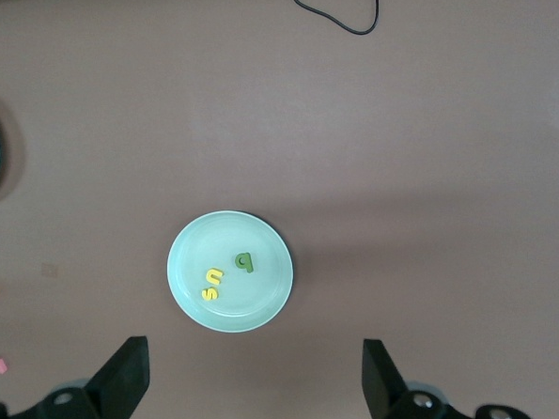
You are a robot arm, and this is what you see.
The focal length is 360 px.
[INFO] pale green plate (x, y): (262, 294)
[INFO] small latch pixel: small latch not visible
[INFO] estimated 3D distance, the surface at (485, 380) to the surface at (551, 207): 29.6 cm
